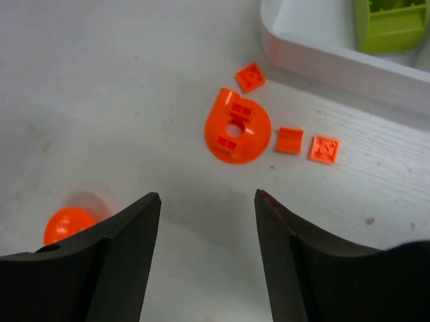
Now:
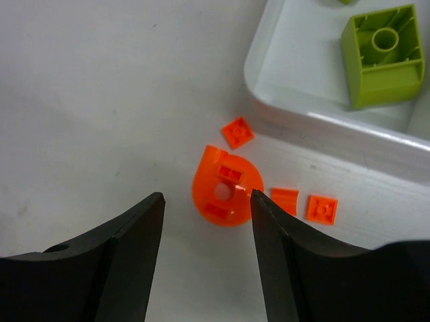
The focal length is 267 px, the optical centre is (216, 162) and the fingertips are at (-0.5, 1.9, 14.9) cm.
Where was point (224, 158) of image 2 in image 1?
[236, 99]
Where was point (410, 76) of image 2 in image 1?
[415, 21]
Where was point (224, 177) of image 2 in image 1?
[235, 113]
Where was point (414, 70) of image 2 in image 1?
[419, 17]
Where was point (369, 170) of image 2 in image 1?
[371, 116]
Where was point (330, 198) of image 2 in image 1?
[332, 139]
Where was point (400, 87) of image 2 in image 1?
[404, 32]
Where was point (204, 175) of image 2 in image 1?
[217, 113]
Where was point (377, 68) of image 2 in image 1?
[383, 13]
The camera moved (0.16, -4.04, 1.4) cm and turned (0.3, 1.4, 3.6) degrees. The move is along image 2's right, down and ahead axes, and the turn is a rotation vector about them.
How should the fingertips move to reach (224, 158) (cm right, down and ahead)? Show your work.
In image 1: (236, 99)
Lens distortion: small
With the camera's turn undone = (236, 99) rotated by (-0.3, -1.4, -3.6) degrees = (225, 100)
Parallax in y = 100 - 158 = -58 px
Pixels from centre = 100 - 162 = -62 px
Depth = (focal length * move down - pixels from centre * move ahead) / parallax = (267 * (-4.04) - (-62) * 1.4) / (-58) = (-1078.68 - (-86.8)) / (-58) = -991.88 / (-58) = 17.1 cm
Right of the camera = (x - centre x) * depth / focal length = (224 - 216) * 17.1 / 267 = 0.5 cm
Down from the camera = (y - centre y) * depth / focal length = (158 - 162) * 17.1 / 267 = -0.3 cm
From the fingertips = (right, down, depth) - fingertips = (0.5, -0.3, 17.1) - (-0.5, 1.9, 14.9) = (1.0, -2.2, 2.2) cm
Is that point where the fingertips would close? no
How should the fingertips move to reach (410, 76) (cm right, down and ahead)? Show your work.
In image 1: (415, 21)
Lens distortion: small
With the camera's turn undone = (415, 21) rotated by (-0.3, -1.4, -3.6) degrees = (396, 13)
Parallax in y = 13 - 76 = -63 px
Pixels from centre = 13 - 162 = -149 px
Depth = (focal length * move down - pixels from centre * move ahead) / parallax = (267 * (-4.04) - (-149) * 1.4) / (-63) = (-1078.68 - (-208.6)) / (-63) = -870.08 / (-63) = 13.8 cm
Right of the camera: about 10.2 cm
Down from the camera: about -4.6 cm
From the fingertips = (right, down, depth) - fingertips = (10.2, -4.6, 13.8) - (-0.5, 1.9, 14.9) = (10.7, -6.5, -1.1) cm
Is that point where the fingertips would close? no
